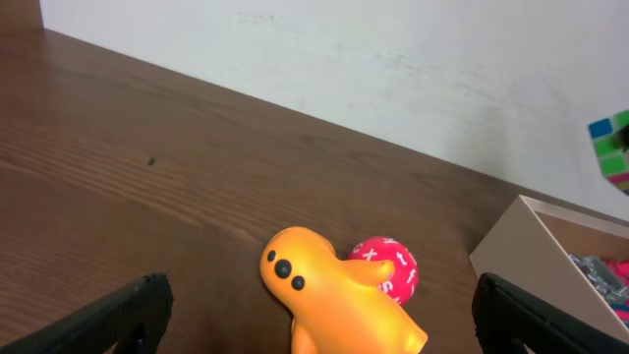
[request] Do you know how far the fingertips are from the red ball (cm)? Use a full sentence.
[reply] The gap from the gripper tips to the red ball is around 19.0 cm.
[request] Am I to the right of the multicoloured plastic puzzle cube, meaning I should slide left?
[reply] No
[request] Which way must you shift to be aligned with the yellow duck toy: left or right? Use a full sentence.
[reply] For alignment with the yellow duck toy, the direction of travel is right.
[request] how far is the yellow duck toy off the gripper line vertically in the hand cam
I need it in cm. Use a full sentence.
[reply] From the hand camera's perspective, the yellow duck toy is offset from the gripper centerline by 11.0 cm down.
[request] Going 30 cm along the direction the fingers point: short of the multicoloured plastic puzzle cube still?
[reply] No
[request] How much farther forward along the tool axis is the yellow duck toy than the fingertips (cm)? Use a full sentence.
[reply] In the pointing direction, the distance still to close between the jaws and the yellow duck toy is 8.1 cm.
